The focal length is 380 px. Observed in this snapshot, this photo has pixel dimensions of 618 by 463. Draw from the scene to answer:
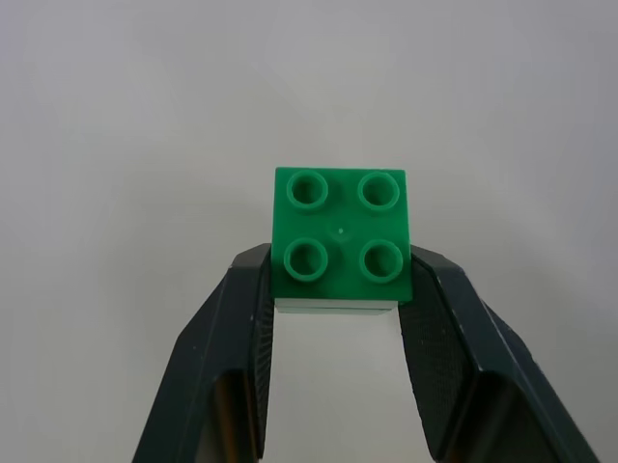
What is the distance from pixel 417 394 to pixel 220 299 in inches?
1.81

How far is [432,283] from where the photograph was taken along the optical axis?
75 millimetres

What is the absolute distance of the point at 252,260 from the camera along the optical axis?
82 mm

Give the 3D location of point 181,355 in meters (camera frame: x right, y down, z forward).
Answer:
(-0.021, 0.020, 0.062)

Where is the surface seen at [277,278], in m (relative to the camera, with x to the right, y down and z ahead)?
(-0.007, 0.010, 0.086)

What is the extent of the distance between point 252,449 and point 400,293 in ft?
0.138

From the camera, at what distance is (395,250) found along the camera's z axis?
8.3 cm

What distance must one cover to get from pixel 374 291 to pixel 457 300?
19mm

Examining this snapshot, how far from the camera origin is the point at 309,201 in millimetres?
92

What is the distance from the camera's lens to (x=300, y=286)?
85mm

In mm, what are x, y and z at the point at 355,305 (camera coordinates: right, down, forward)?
(11, 17, 91)

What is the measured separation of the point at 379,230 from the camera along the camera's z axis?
88 mm

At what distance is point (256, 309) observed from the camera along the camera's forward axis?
0.221ft

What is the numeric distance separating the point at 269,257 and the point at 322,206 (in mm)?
17

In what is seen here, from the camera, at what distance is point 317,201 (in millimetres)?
87

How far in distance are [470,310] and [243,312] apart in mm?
40

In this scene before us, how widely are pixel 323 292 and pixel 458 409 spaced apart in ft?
0.113

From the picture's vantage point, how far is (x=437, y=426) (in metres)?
0.068
